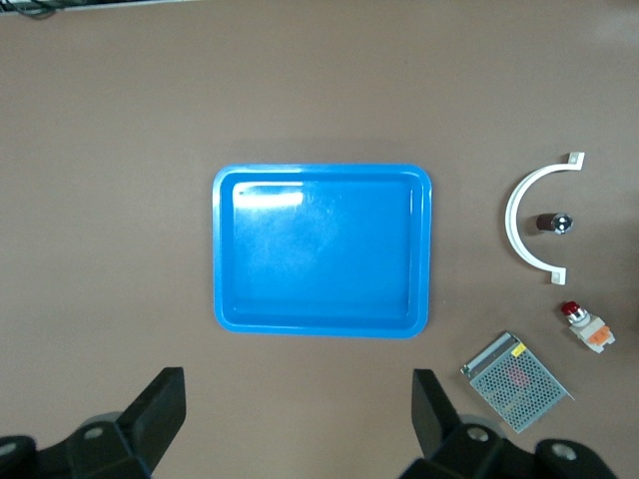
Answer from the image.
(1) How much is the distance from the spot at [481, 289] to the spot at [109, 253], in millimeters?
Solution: 613 millimetres
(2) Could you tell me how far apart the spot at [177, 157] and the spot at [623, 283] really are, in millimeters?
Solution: 729 millimetres
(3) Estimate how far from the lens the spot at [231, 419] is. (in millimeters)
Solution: 655 millimetres
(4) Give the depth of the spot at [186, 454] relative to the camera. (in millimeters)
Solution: 666 millimetres
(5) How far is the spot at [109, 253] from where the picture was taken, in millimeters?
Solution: 646 millimetres
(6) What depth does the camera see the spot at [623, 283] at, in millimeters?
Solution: 592 millimetres
